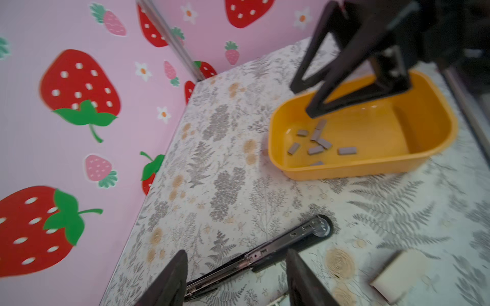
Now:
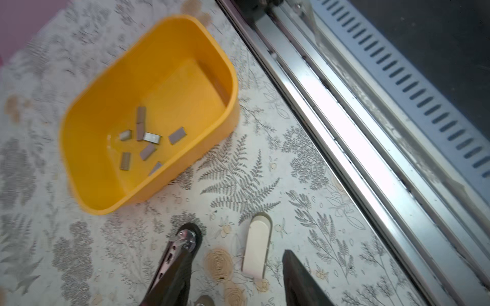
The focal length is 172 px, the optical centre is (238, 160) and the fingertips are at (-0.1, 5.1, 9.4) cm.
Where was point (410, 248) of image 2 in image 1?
out of view
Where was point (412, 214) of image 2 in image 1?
out of view
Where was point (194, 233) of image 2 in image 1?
[329, 226]
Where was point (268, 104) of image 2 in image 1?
[466, 168]
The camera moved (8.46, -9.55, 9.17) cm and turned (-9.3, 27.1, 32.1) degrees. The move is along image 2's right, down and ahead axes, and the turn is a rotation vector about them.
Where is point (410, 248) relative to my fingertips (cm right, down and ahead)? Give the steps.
Same point in image 1: out of view, so can't triangulate
Estimated depth ~ 18.2 cm
Right of the camera ~ 18.4 cm
Down from the camera ~ 8.8 cm
Offset = (right, down, depth) - fingertips = (18.4, 8.8, 18.2) - (-0.1, 5.1, 9.4) = (18.5, 3.7, 8.8) cm
Between the fingers? no
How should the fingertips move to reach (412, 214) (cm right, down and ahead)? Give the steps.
Same point in image 1: out of view, so can't triangulate
Estimated depth ~ 18.5 cm
Right of the camera ~ 19.0 cm
Down from the camera ~ 5.4 cm
Offset = (right, down, depth) - fingertips = (19.0, 5.4, 18.5) - (-0.1, 5.1, 9.4) = (19.1, 0.3, 9.1) cm
Between the fingers? no
